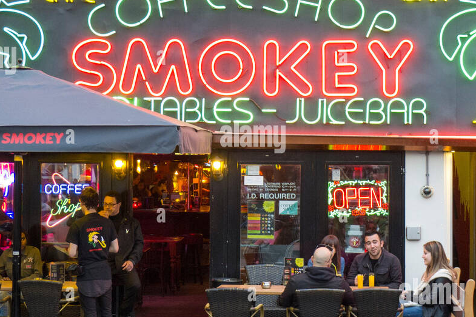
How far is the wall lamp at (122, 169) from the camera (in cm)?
1042.2
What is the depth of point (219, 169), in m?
10.27
